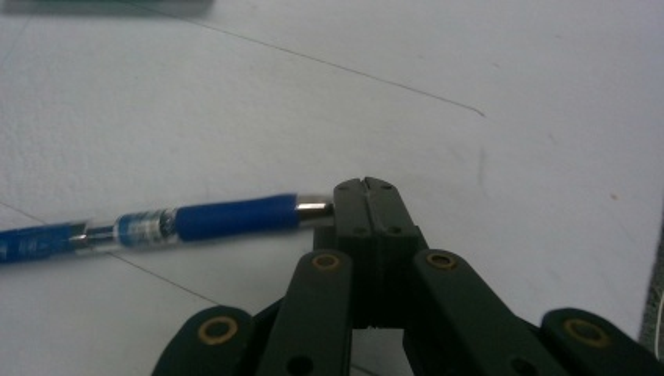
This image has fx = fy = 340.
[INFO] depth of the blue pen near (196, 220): 11 centimetres
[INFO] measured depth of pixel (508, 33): 12 centimetres
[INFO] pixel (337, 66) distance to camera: 13 centimetres
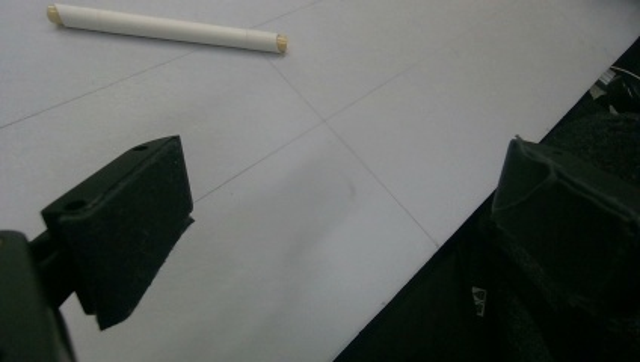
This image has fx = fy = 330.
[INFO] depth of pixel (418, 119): 24 centimetres
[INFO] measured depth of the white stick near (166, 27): 21 centimetres
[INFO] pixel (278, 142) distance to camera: 20 centimetres
